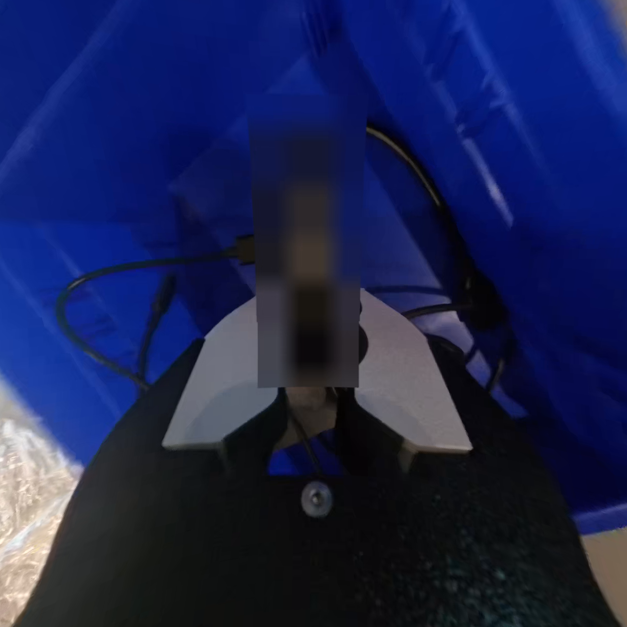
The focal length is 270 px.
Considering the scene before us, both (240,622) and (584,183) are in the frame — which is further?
(584,183)

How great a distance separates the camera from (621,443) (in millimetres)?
123

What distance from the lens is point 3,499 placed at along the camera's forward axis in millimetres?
278

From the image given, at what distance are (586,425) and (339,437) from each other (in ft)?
0.45

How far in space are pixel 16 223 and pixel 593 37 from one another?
0.22 meters

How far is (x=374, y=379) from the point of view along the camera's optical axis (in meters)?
0.08

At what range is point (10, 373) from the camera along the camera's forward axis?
11.1 centimetres

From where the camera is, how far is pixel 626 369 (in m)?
0.10

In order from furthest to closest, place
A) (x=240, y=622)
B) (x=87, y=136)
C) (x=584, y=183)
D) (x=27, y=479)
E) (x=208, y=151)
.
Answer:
(x=27, y=479) > (x=208, y=151) > (x=87, y=136) > (x=584, y=183) > (x=240, y=622)

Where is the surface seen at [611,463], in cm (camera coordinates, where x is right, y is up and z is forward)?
(15.1, -7.6, 13.8)

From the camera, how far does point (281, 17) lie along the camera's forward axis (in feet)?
0.41

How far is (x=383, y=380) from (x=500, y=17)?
100 millimetres

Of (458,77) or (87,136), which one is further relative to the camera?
(87,136)

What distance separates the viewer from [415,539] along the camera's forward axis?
4.5 cm

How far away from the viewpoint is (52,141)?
0.12 metres

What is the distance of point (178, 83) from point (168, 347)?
0.14m

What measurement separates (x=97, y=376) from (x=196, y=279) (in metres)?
0.09

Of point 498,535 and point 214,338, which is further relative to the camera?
point 214,338

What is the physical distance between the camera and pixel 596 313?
0.311 feet

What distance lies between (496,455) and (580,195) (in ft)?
0.24

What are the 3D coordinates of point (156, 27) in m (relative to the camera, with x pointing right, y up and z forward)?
(-0.059, 0.108, 0.101)

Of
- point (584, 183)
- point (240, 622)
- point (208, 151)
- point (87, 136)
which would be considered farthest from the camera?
point (208, 151)

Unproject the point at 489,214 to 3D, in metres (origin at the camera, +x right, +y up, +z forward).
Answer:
(0.077, 0.044, 0.119)
